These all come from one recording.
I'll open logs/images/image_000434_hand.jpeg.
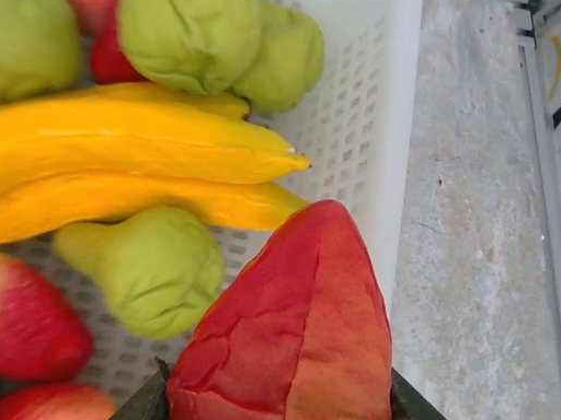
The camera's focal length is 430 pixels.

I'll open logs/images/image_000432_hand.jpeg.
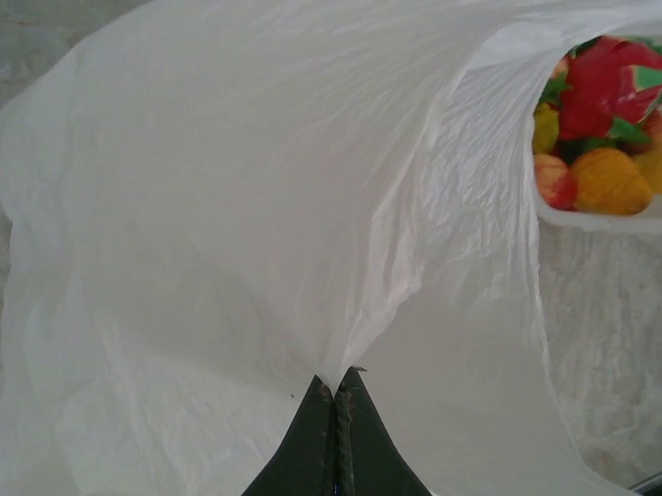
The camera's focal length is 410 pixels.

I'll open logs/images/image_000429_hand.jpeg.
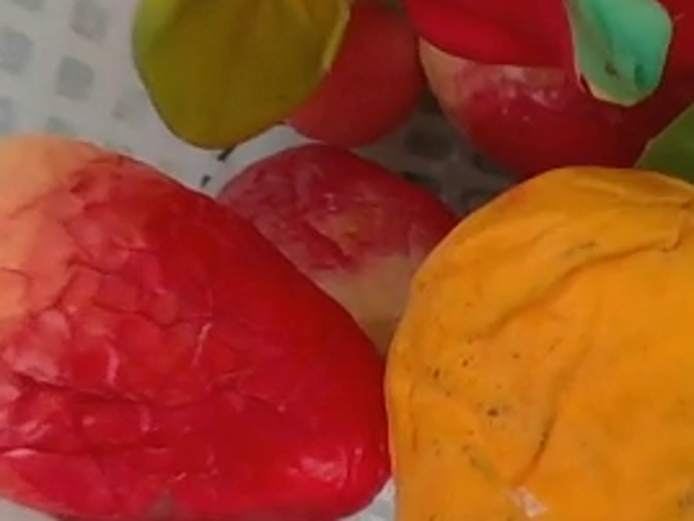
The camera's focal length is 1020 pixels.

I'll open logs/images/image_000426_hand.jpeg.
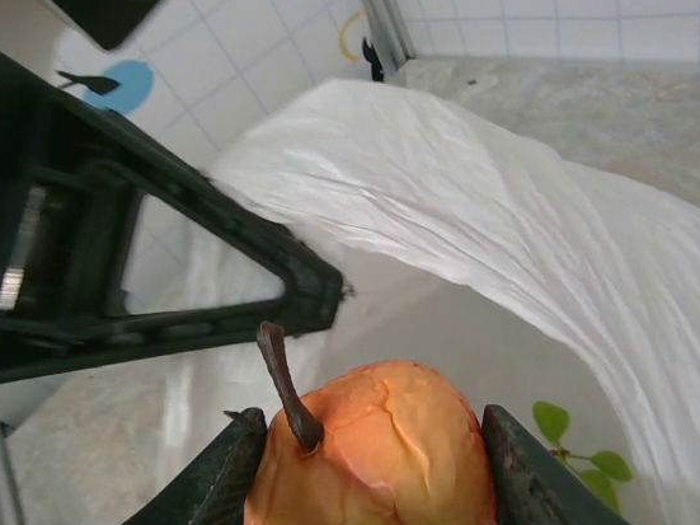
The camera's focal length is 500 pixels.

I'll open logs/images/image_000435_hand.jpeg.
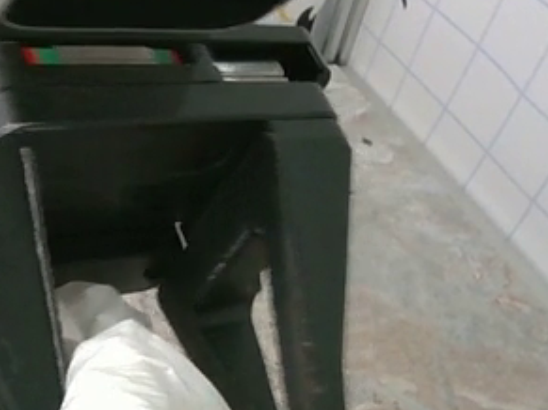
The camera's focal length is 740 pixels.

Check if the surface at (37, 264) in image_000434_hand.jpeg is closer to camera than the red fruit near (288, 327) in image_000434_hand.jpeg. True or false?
False.

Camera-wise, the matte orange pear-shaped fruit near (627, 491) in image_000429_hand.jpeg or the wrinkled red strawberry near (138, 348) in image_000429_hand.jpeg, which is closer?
The matte orange pear-shaped fruit.

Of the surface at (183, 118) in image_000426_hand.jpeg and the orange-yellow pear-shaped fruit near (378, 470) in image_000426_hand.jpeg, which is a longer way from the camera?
The surface at (183, 118) in image_000426_hand.jpeg.

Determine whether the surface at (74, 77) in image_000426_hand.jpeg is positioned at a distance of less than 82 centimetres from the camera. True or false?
True.

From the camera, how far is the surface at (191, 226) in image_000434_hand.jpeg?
20.3 centimetres.

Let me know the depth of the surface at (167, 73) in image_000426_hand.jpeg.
58.5 centimetres.

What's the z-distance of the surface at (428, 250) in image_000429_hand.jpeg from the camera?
17.4 centimetres.

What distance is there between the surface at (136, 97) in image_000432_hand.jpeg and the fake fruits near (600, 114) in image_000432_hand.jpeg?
43.2 centimetres.

